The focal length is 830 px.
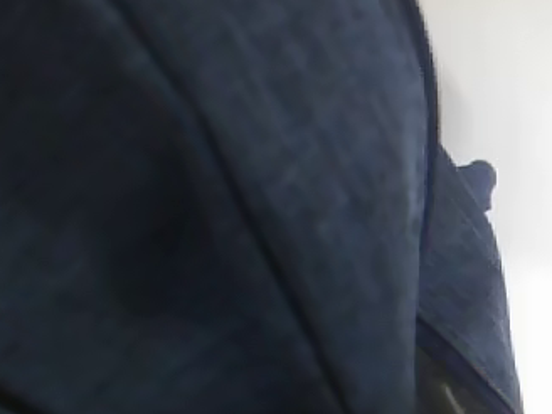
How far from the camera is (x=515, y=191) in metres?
0.299

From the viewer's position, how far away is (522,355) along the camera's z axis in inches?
12.10

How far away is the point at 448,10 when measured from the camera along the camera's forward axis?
28.7 centimetres

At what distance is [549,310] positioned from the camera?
0.307 meters

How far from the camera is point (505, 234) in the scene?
300 millimetres

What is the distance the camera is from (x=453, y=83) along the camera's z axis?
0.290 meters

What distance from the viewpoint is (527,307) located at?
12.02 inches

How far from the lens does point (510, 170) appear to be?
0.977 feet
